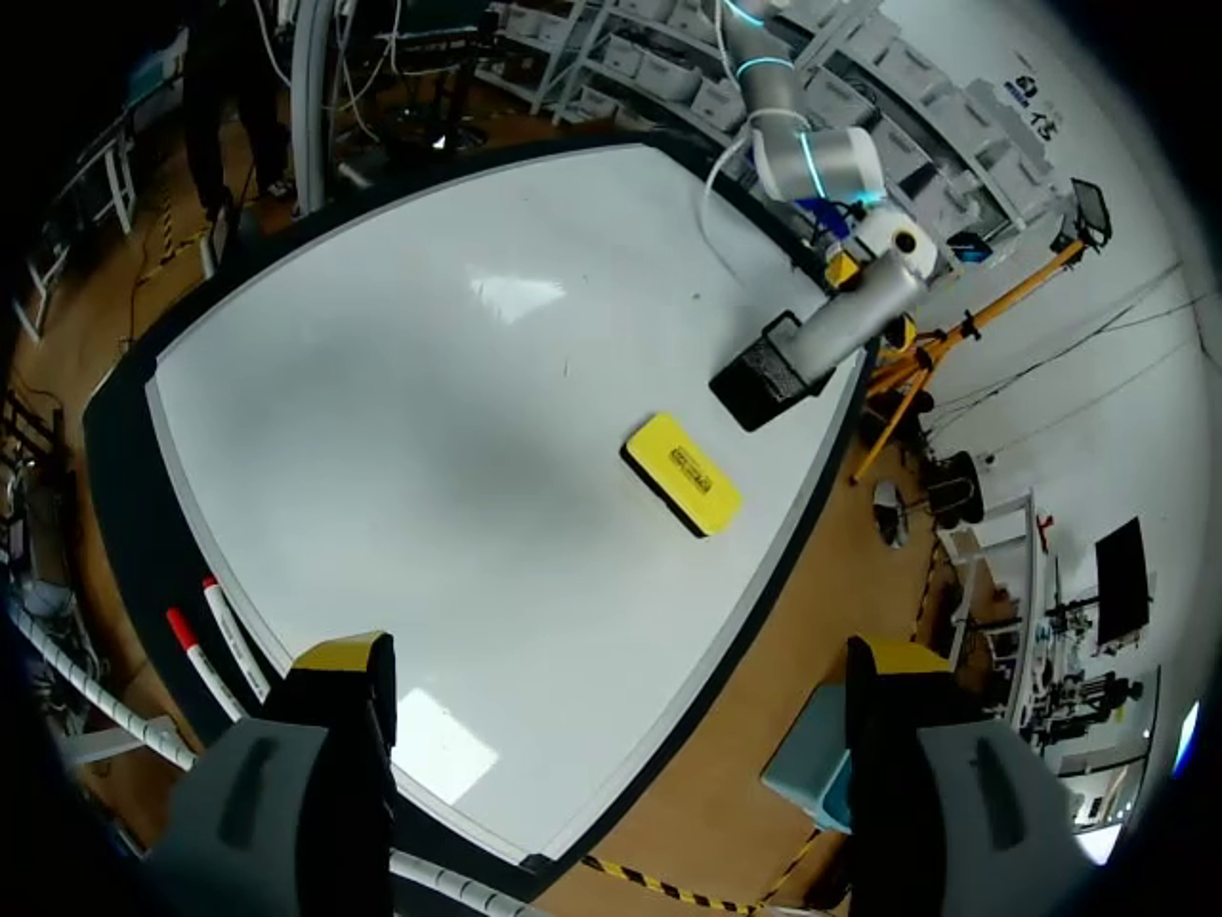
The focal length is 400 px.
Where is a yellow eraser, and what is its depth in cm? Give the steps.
Location: (659, 449)
Opposite edges: (640, 428), (727, 525)
Apparent size = sqrt((727 - 640)^2 + (525 - 428)^2) = 130 px
Physical size ≈ 11.0 cm
Depth = focal length * physical size / apparent size = 400 * 11.0 / 130 = 33.8 cm
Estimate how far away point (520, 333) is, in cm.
34.9
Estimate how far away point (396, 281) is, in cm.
31.6
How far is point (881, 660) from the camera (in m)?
0.07
